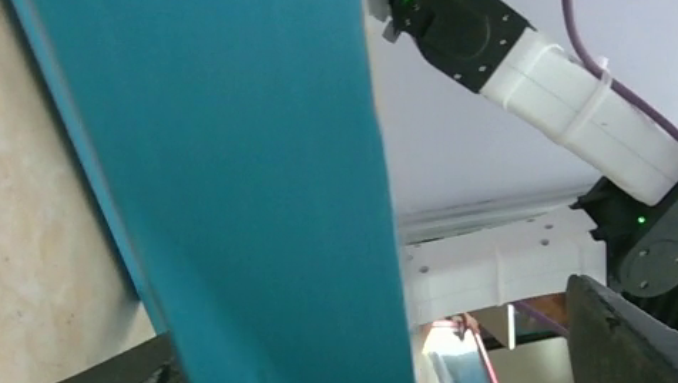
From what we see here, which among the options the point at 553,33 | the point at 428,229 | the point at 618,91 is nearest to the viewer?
the point at 618,91

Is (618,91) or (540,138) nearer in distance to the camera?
(618,91)

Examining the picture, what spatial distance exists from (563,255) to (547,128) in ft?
0.371

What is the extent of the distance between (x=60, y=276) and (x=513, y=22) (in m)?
0.296

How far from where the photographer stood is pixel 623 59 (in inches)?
29.28

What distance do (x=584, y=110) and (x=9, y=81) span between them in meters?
0.342

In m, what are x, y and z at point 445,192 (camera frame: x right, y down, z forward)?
(0.155, 0.002, 0.884)

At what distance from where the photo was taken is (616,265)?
1.501 feet

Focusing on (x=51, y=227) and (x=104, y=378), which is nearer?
(x=104, y=378)

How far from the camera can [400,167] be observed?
849 mm

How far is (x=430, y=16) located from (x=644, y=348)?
1.011ft

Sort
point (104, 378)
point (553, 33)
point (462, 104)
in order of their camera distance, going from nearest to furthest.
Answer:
point (104, 378) → point (553, 33) → point (462, 104)

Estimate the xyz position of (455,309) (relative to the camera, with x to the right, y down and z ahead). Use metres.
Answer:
(0.095, 0.096, 0.492)

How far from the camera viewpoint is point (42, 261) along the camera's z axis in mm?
313

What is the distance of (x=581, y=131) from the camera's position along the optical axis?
421mm

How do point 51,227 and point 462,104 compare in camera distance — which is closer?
point 51,227

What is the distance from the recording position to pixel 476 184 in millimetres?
874

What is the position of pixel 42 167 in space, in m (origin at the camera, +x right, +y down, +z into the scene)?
(-0.147, -0.012, 0.330)

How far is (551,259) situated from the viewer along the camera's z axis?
1.554 feet

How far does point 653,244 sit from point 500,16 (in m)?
0.217

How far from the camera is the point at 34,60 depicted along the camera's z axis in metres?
0.344

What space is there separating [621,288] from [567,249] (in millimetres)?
54

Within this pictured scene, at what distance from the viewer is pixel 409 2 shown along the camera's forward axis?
1.212 ft
